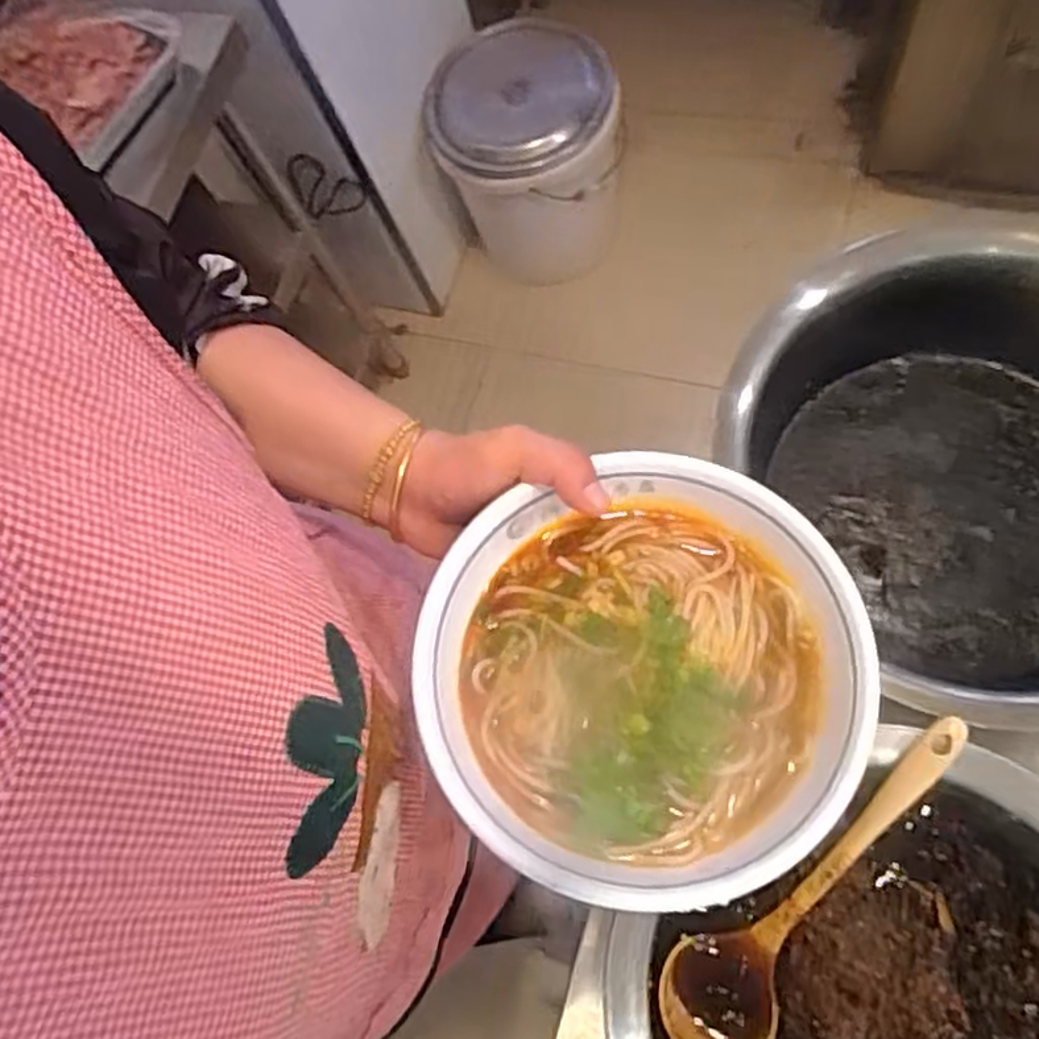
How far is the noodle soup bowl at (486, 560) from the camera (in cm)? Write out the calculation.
Endpoints: (411, 686), (881, 686)
Physical size: about 21.0 cm
Apparent size = 881 - 411 = 470 px
Focal length: about 850 px
Distance from the camera = focal length * physical size / apparent size = 850 * 21.0 / 470 = 38.0 cm
